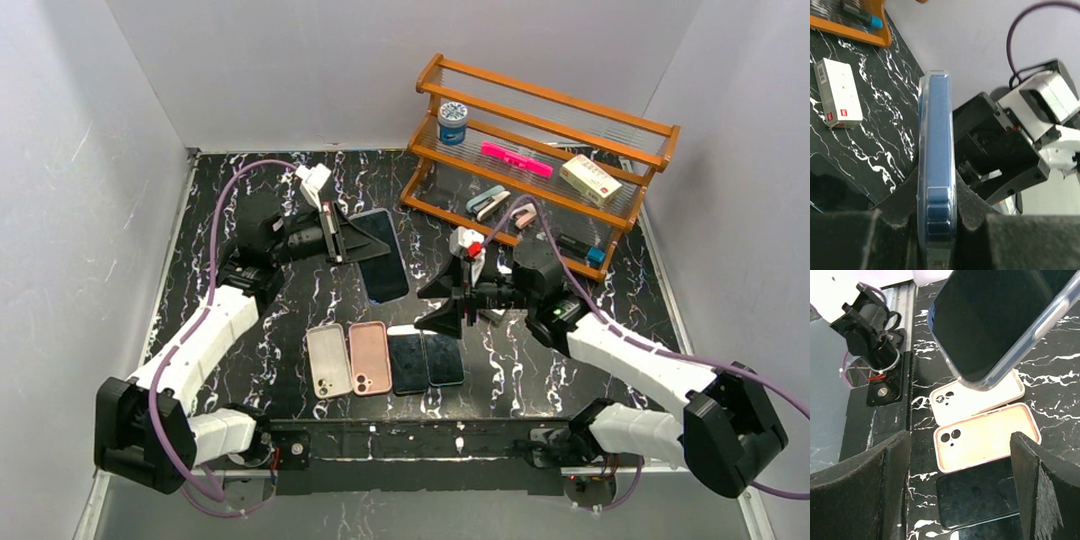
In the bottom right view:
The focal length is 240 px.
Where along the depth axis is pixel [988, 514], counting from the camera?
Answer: 29.9 cm
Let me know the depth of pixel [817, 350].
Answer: 63.2 cm
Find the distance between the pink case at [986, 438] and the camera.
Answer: 35.6 cm
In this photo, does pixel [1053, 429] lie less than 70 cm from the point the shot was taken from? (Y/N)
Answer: Y
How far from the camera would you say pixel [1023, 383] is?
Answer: 39.0 cm
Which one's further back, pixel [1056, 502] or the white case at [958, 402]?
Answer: the white case at [958, 402]
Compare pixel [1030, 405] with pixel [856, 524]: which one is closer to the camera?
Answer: pixel [856, 524]
